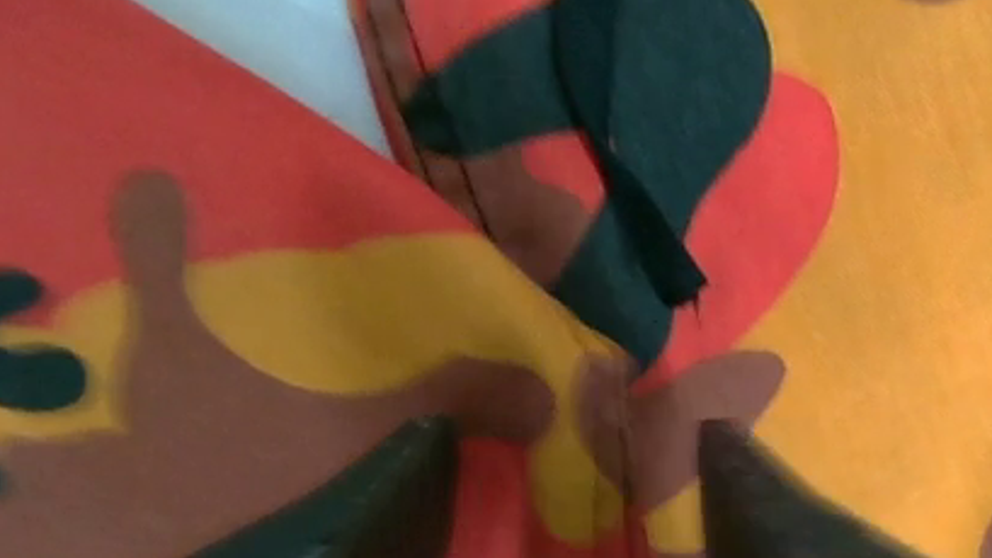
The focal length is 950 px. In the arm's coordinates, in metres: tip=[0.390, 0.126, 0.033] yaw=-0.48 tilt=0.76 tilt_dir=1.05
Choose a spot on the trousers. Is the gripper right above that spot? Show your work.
Trousers: at (988, 175)
Spot straight below the gripper: (569, 426)
Error right in the image ≈ 0.072 m
Error up in the image ≈ 0.040 m
Image right, in the arm's axes = (cos(yaw), sin(yaw)) = (cos(-0.48), sin(-0.48)) = (0.887, -0.462)
Image up, in the arm's axes = (-sin(yaw), cos(yaw)) = (0.462, 0.887)
Move = error right × image right + error up × image up = 0.072 × (0.887, -0.462) + 0.040 × (0.462, 0.887) = (0.082, 0.002) m
Goal = tip + move = (0.390, 0.126) + (0.082, 0.002) = (0.472, 0.128) m
Distance to move = √(0.082² + 0.002²) = 0.082 m
Lined up (within 0.02 m)? 0.082 ≥ 0.02, so no
